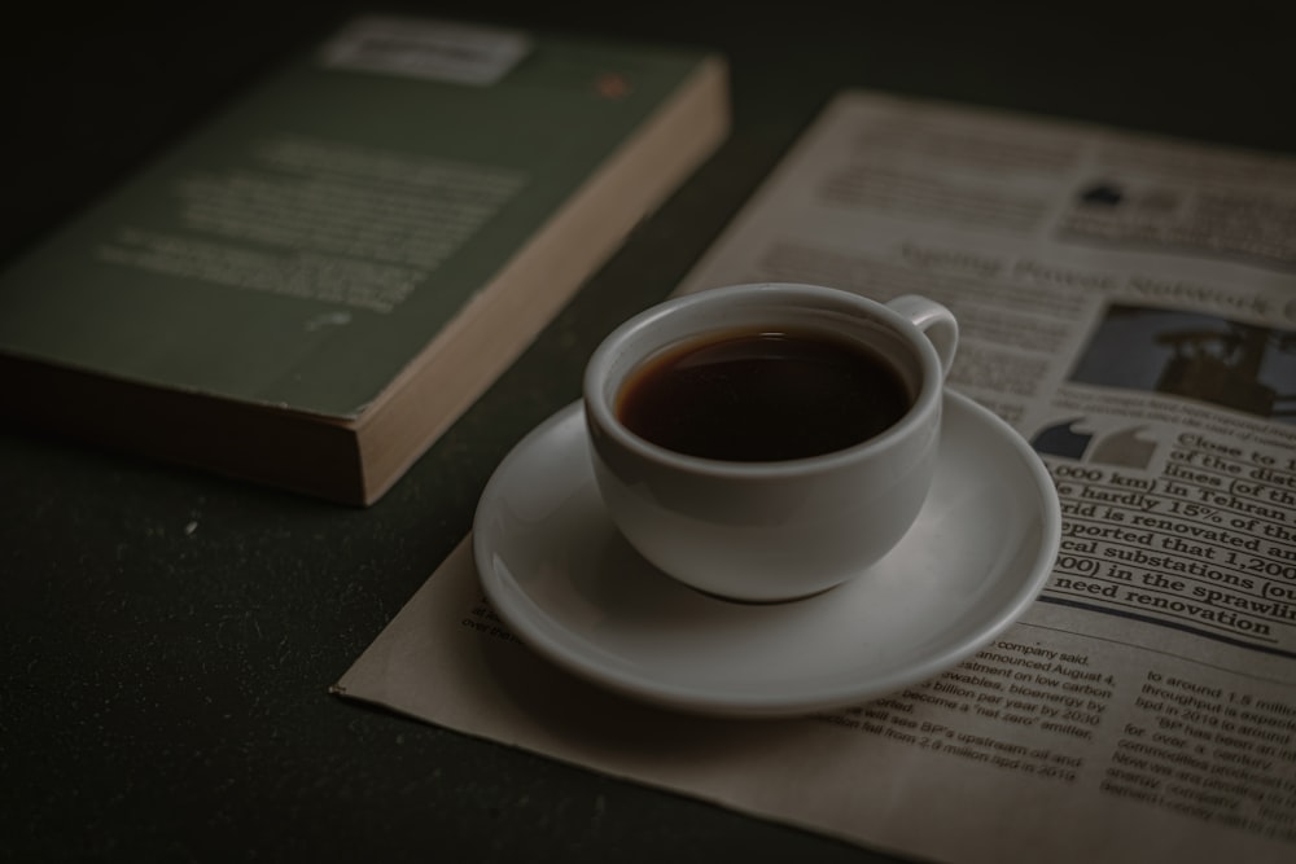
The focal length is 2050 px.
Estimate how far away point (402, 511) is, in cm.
61.0
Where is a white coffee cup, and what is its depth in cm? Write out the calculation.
Position in the image: (775, 495)
Endpoints: (607, 508), (944, 384)
Size in pixels = √((944 - 607)² + (508 - 384)²) = 359 px
Real size ≈ 8.8 cm
Depth = focal length · real size / size in pixels = 2050 · 8.8 / 359 = 50.3 cm
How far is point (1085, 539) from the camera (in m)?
0.568
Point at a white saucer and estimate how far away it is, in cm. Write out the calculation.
Position in the image: (763, 641)
Endpoints: (489, 595), (1049, 569)
Size in pixels = √((1049 - 489)² + (595 - 569)²) = 561 px
Real size ≈ 14.3 cm
Depth = focal length · real size / size in pixels = 2050 · 14.3 / 561 = 52.3 cm
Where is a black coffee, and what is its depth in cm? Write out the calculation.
Position in the image: (762, 397)
Endpoints: (617, 404), (907, 391)
Size in pixels = √((907 - 617)² + (404 - 391)²) = 290 px
Real size ≈ 7.5 cm
Depth = focal length · real size / size in pixels = 2050 · 7.5 / 290 = 53.0 cm
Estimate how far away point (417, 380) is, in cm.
62.7
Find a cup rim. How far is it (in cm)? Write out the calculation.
Position in the image: (774, 466)
Endpoints: (582, 391), (942, 378)
Size in pixels = √((942 - 582)² + (391 - 378)²) = 360 px
Real size ≈ 8.9 cm
Depth = focal length · real size / size in pixels = 2050 · 8.9 / 360 = 50.7 cm
